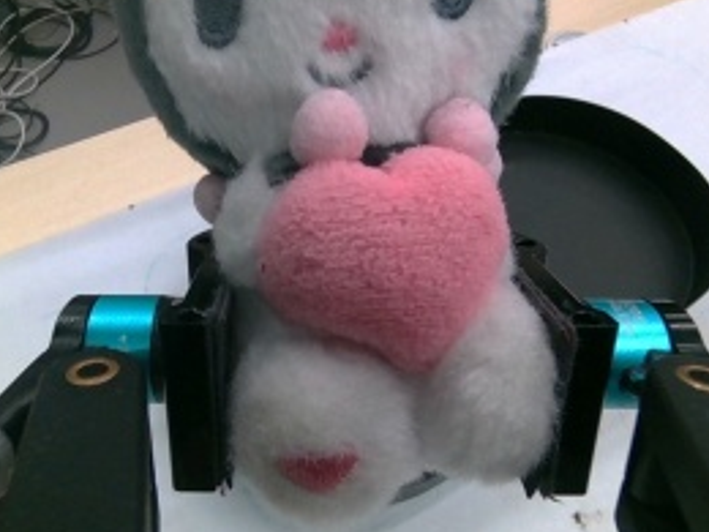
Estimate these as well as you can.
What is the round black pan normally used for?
Cooking or baking food.
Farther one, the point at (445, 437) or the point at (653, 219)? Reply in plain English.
The point at (653, 219), it's more distant.
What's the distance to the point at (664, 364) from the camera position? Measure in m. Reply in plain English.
It's roughly 0.075 metres from the lens.
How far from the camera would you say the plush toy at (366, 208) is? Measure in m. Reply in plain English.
0.054 metres.
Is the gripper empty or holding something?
The gripper is holding something between its jaws.
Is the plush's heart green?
No, it's pink.
